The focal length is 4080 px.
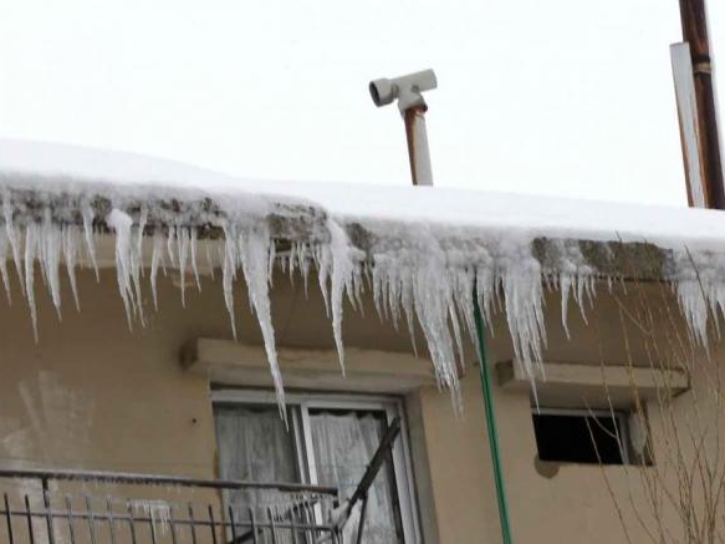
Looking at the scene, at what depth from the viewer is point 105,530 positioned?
683 inches

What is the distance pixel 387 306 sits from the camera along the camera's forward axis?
755 inches

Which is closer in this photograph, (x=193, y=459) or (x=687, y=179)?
(x=193, y=459)

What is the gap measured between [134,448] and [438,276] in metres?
1.54

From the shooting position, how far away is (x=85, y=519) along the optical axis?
17273mm

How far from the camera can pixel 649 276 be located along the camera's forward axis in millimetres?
18446

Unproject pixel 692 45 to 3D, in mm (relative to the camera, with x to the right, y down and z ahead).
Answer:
(2140, -1470, 26518)

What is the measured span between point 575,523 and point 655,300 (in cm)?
126

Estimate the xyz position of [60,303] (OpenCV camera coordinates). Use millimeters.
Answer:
(-1323, 136, 17875)

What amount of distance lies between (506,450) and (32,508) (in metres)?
3.20

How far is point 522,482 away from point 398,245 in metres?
2.61

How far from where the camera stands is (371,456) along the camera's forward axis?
63.8 ft

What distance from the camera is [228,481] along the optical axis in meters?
17.4

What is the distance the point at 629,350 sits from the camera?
66.8 ft

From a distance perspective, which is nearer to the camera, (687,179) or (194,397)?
(194,397)

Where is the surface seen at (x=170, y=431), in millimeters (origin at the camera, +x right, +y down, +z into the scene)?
(-844, 701, 17995)

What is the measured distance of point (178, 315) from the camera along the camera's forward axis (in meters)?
18.3

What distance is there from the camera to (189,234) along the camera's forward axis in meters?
16.2

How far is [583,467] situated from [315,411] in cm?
143

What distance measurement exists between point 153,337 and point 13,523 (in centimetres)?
151
